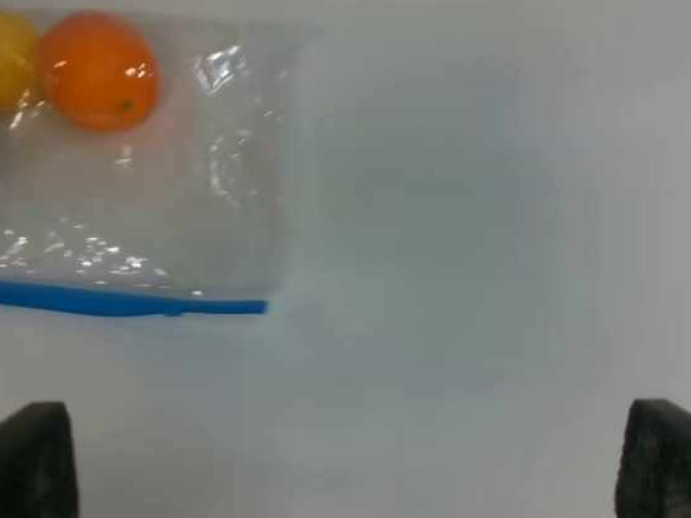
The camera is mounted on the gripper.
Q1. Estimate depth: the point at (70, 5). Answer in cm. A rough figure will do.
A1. 57 cm

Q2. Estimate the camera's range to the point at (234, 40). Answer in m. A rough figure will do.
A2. 0.56 m

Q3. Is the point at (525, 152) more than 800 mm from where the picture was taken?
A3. no

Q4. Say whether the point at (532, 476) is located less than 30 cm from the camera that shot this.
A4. no

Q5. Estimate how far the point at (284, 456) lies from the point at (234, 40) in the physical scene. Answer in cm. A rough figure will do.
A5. 31 cm

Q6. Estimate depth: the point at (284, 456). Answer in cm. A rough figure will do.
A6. 41 cm

